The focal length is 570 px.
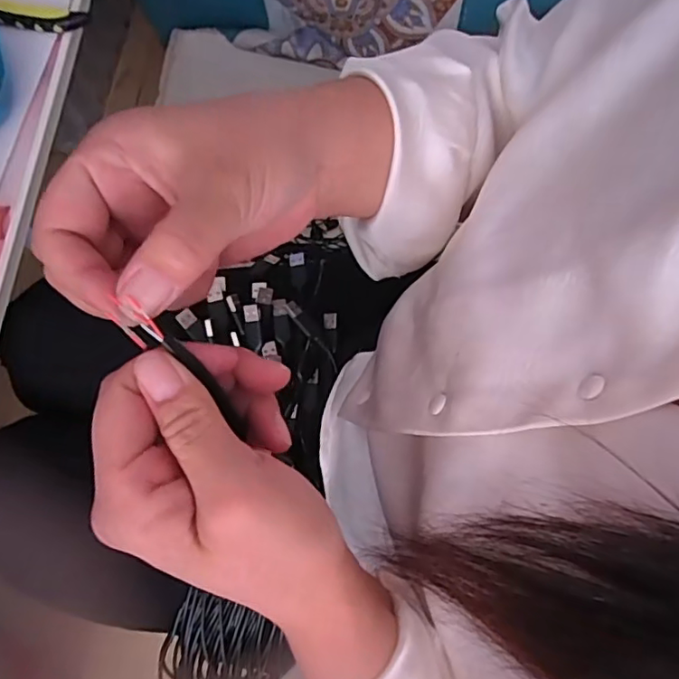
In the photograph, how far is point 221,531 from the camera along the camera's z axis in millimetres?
173

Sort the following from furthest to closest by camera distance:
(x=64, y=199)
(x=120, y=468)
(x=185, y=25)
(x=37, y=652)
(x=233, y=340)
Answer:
(x=185, y=25)
(x=37, y=652)
(x=233, y=340)
(x=64, y=199)
(x=120, y=468)

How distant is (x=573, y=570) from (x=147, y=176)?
8.04 inches

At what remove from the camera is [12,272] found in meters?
0.425

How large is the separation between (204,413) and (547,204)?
17.3 centimetres

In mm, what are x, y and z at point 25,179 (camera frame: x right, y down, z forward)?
(-250, -126, 457)

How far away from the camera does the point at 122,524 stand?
176mm

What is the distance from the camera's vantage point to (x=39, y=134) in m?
0.472

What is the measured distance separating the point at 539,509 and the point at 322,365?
0.263 m

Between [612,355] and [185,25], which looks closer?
[612,355]

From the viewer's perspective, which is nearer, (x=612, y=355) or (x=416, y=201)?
(x=612, y=355)

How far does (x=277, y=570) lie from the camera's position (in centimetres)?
18.3

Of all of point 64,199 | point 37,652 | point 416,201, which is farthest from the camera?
point 37,652

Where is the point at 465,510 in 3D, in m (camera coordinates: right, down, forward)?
(0.052, 0.071, 0.233)

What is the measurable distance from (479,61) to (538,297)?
0.150 m

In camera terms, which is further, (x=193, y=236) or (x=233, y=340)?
(x=233, y=340)

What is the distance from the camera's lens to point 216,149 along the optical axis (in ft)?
0.678

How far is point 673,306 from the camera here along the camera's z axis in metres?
0.195

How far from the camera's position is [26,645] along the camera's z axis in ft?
2.377

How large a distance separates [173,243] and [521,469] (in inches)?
6.06

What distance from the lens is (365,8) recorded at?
0.806 metres

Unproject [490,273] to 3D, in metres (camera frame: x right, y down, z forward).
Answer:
(0.070, -0.030, 0.269)

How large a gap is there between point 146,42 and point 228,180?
1.102 m
